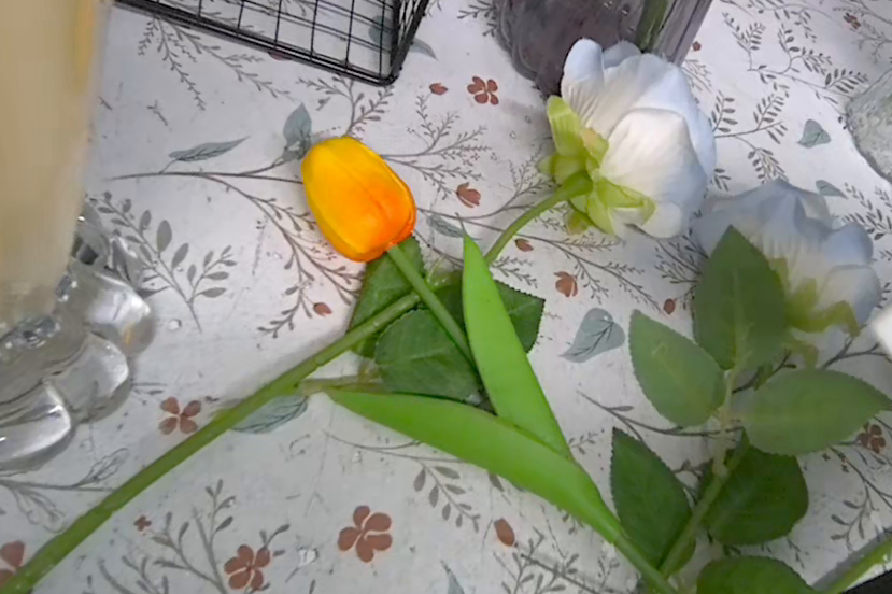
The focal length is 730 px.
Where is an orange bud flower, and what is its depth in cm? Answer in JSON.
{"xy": [358, 197], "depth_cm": 25.5}
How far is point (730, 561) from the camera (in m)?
0.270
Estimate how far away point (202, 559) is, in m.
0.212
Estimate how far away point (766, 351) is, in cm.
31.1
